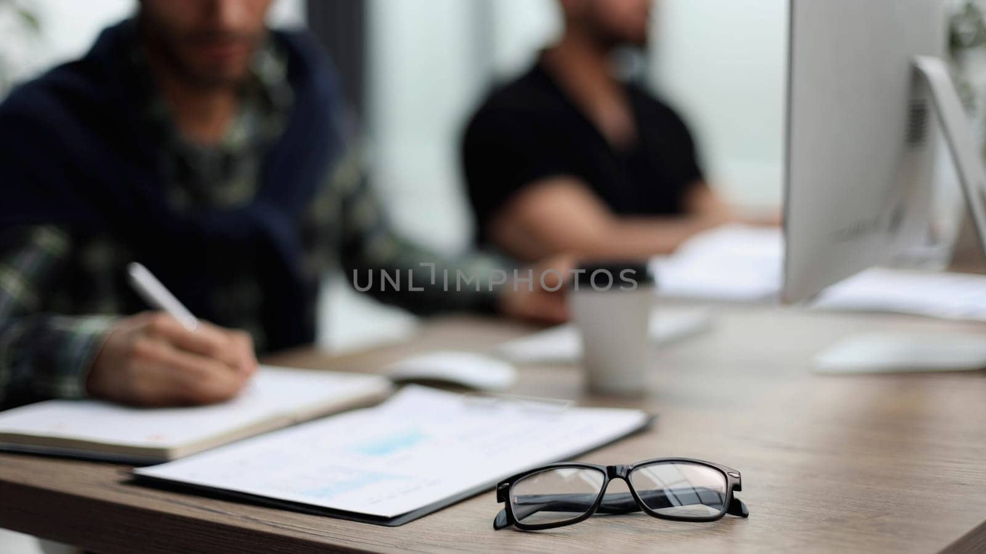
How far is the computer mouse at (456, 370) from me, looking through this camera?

123.5 cm

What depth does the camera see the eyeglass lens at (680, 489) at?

89.6 cm

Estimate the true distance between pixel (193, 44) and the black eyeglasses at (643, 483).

73.5 cm

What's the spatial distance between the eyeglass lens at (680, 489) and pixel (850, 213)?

36.1 cm

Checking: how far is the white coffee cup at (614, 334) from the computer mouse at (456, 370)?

13.3 cm

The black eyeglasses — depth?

90.0 cm

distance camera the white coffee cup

119.5 cm

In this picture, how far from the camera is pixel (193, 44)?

144.3 cm

